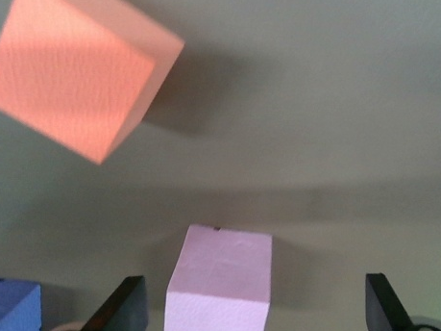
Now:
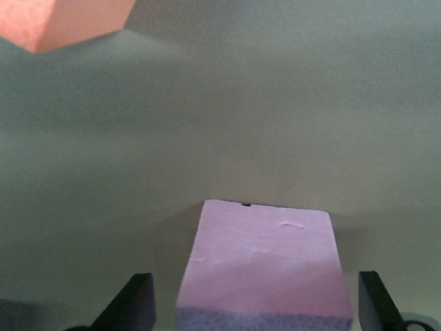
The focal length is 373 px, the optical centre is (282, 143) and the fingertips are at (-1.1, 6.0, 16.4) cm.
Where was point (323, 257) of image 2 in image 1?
[260, 266]
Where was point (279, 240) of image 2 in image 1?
[234, 254]
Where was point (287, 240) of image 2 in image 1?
[239, 254]
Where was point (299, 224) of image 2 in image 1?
[249, 244]
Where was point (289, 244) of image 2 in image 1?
[240, 257]
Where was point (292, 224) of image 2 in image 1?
[245, 243]
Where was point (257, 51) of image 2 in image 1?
[226, 133]
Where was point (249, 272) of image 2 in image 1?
[212, 274]
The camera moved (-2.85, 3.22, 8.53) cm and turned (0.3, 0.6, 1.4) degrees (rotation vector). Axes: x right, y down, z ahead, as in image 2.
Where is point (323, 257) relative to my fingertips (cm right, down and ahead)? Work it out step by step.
In image 1: (260, 266)
Lens distortion: small
Without the rotation = (260, 266) rotated by (-0.3, -0.6, -1.4) degrees = (259, 269)
Shift in x = 259 - 323 = -64 px
Pixels from centre = 259 - 282 = -23 px
Depth = (focal length × move right - pixels from centre × move ahead) / shift = (373 × (-2.85) - (-23) × 8.53) / (-64) = (-1063.05 - (-196.19)) / (-64) = -866.86 / (-64) = 13.5 cm
Right of the camera = (x - centre x) × depth / focal length = (323 - 282) × 13.5 / 373 = 1.5 cm
Down from the camera = (y - centre y) × depth / focal length = (257 - 143) × 13.5 / 373 = 4.1 cm
Offset = (right, down, depth) - fingertips = (1.5, 4.1, 13.5) - (-1.1, 6.0, 16.4) = (2.6, -1.9, -2.9) cm
Would the fingertips close on that exact spot? no
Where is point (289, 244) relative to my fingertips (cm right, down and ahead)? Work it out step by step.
In image 1: (240, 257)
Lens distortion: small
Without the rotation = (240, 257) rotated by (-0.3, -0.6, -1.4) degrees = (239, 260)
Shift in x = 239 - 289 = -50 px
Pixels from centre = 239 - 282 = -43 px
Depth = (focal length × move right - pixels from centre × move ahead) / shift = (373 × (-2.85) - (-43) × 8.53) / (-50) = (-1063.05 - (-366.79)) / (-50) = -696.26 / (-50) = 13.9 cm
Right of the camera = (x - centre x) × depth / focal length = (289 - 282) × 13.9 / 373 = 0.3 cm
Down from the camera = (y - centre y) × depth / focal length = (244 - 143) × 13.9 / 373 = 3.8 cm
Offset = (right, down, depth) - fingertips = (0.3, 3.8, 13.9) - (-1.1, 6.0, 16.4) = (1.4, -2.2, -2.5) cm
Would the fingertips close on that exact spot? no
